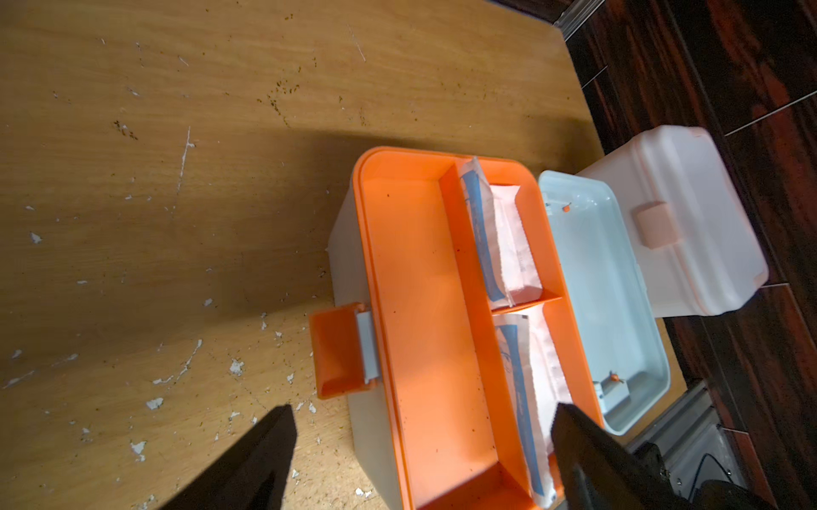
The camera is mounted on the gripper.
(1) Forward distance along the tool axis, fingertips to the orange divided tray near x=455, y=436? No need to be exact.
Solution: 5cm.
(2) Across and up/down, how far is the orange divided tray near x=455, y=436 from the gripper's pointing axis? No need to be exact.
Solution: Right: 2cm, then down: 9cm.
